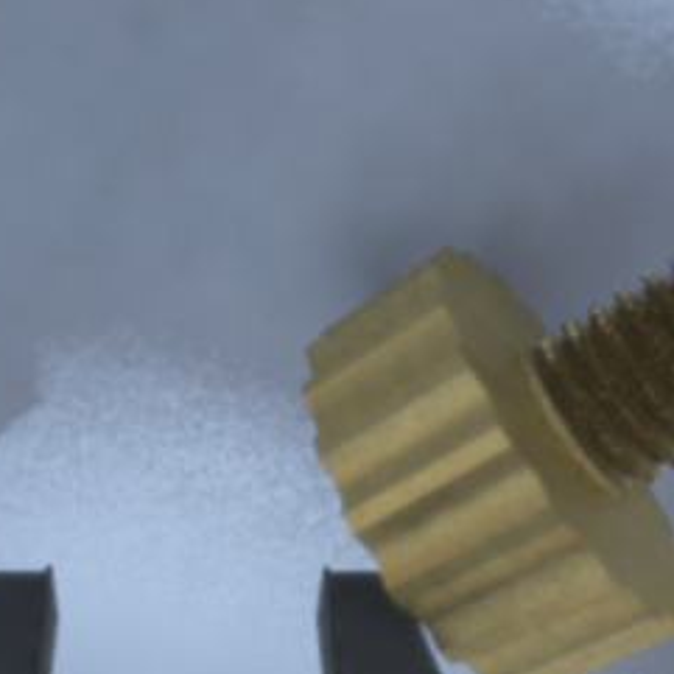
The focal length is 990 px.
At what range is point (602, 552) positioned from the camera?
0.098m

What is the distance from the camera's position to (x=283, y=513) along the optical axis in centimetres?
15.3

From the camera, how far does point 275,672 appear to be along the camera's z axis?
152 millimetres

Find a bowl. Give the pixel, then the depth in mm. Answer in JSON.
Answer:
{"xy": [339, 62], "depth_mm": 111}

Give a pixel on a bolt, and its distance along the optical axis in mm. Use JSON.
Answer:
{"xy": [560, 426], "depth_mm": 107}

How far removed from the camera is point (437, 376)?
0.098 metres

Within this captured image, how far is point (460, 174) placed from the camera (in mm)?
123

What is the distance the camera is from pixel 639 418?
107 mm

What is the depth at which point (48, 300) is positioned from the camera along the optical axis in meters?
0.119

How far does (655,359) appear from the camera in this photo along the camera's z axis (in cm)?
10.6
